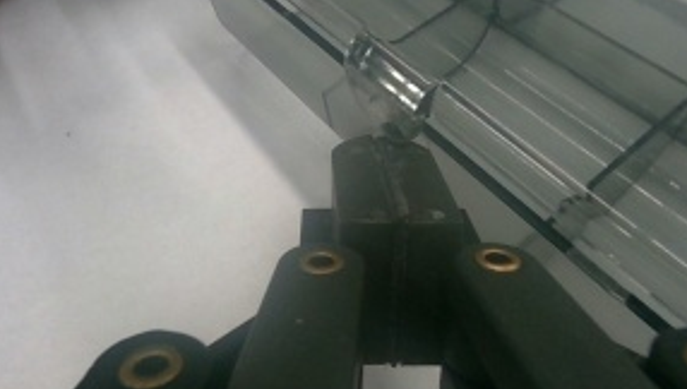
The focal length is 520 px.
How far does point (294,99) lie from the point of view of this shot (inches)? Maybe 6 inches.
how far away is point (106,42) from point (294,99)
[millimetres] Approximately 80 millimetres.
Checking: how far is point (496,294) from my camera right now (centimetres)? 6 centimetres from the camera.
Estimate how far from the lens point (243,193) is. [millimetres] 146 millimetres.
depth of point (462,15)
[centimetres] That's 15 centimetres.
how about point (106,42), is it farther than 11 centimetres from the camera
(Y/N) Y
